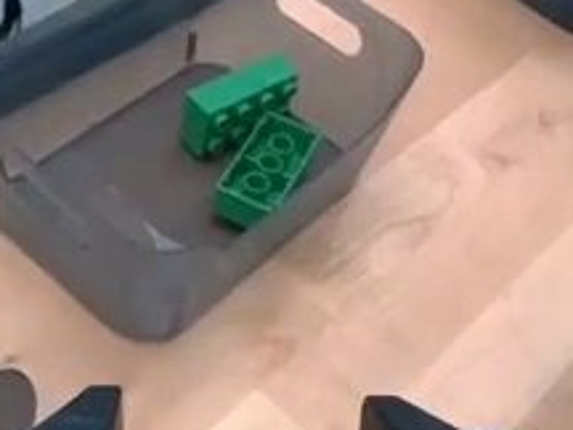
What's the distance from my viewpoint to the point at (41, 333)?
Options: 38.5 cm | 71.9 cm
38.5 cm
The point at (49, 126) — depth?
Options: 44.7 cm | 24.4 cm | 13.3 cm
44.7 cm
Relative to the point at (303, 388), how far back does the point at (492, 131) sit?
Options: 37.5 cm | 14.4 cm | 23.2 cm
14.4 cm
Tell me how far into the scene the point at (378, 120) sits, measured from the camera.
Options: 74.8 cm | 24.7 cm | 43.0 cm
43.0 cm
